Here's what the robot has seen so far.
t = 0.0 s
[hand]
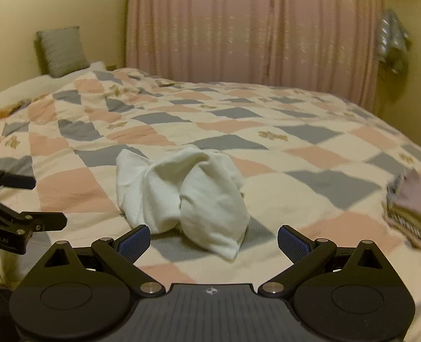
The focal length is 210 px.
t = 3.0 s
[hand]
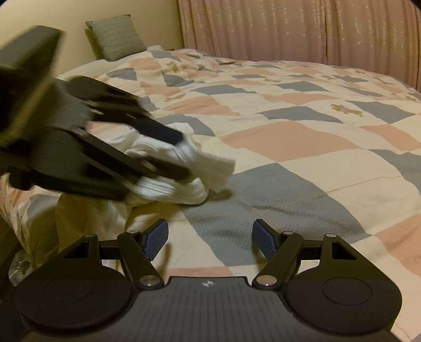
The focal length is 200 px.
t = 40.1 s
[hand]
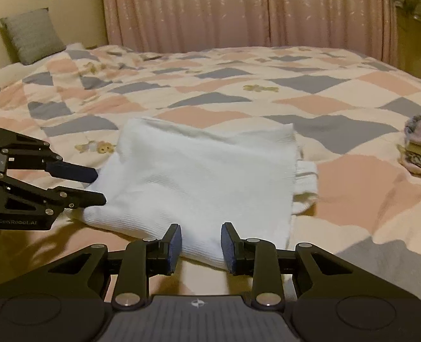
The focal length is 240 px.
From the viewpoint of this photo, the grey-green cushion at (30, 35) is 0.924 m away.
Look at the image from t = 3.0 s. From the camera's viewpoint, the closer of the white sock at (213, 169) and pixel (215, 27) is the white sock at (213, 169).
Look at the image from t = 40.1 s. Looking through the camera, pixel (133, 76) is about 0.823 m away.
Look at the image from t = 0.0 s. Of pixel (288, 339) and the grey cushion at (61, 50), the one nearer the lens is pixel (288, 339).
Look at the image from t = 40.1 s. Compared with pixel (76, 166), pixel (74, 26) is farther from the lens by 1.194 m.
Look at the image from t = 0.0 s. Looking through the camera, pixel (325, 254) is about 0.071 m away.
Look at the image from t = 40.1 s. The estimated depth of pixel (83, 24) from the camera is 1.505 m.
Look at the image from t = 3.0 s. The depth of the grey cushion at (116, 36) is 0.985 m.
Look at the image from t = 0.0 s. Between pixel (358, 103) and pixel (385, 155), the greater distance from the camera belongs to pixel (358, 103).
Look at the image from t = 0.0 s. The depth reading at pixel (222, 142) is 0.503 m.
